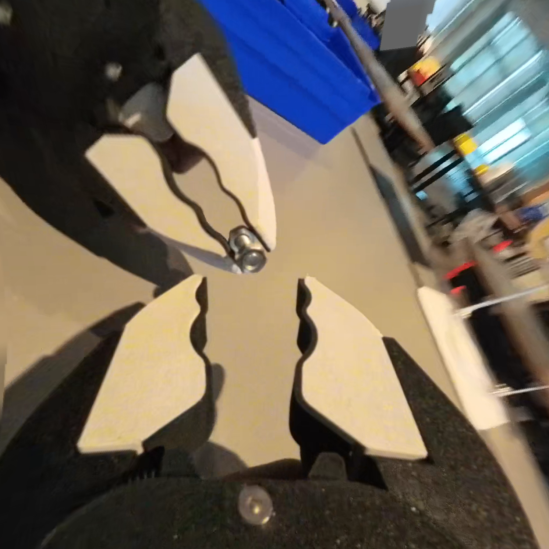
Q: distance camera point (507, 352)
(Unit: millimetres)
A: 1702
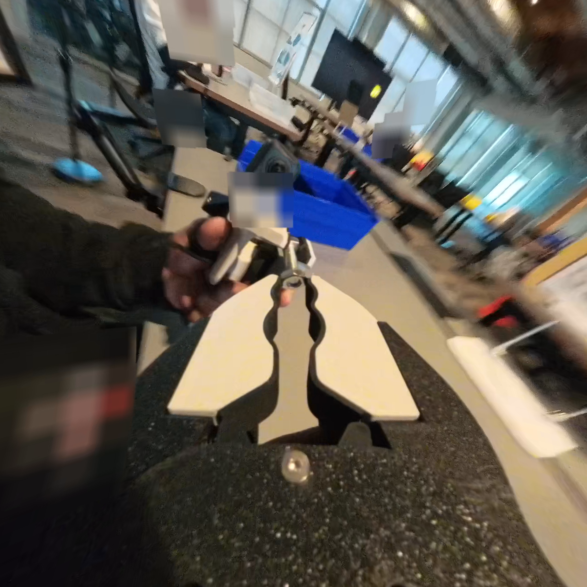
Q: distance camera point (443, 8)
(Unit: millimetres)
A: 4191
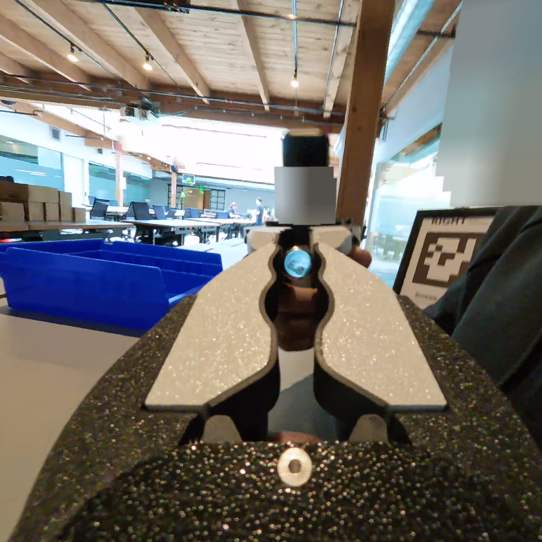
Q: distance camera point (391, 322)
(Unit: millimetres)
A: 83
